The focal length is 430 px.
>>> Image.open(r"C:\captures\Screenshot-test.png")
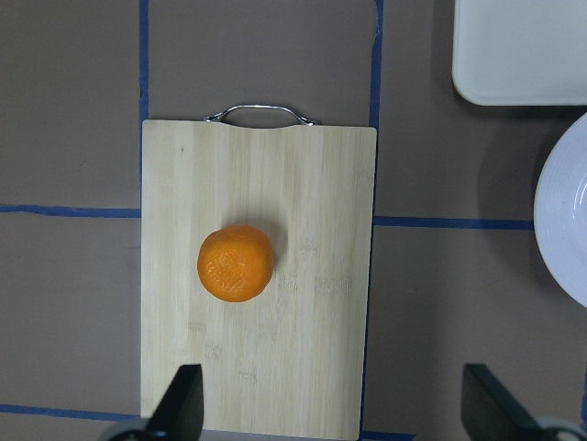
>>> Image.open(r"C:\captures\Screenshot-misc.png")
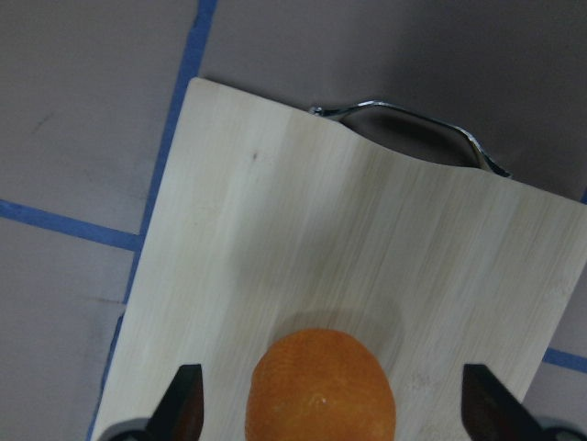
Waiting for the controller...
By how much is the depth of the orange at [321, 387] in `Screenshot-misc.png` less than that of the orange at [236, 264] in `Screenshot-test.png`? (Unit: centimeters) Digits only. 19.7
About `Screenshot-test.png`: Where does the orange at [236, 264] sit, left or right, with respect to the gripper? left
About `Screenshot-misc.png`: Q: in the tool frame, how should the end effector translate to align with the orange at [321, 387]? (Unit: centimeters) left: 0.2, down: 1.6
